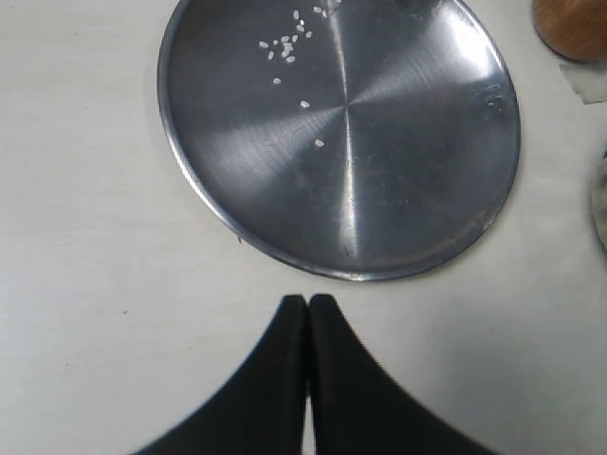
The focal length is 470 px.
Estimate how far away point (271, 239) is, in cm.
22.3
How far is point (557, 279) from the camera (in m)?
0.266
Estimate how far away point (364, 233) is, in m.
0.240
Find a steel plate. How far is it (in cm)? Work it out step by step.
Position in the image: (403, 81)
Opposite edges: (170, 140), (520, 140)
Span in the image = 520 - 170 = 350 px
Actual span ≈ 19.6 cm
Depth = focal length * actual span / span in the image = 470 * 19.6 / 350 = 26.3 cm
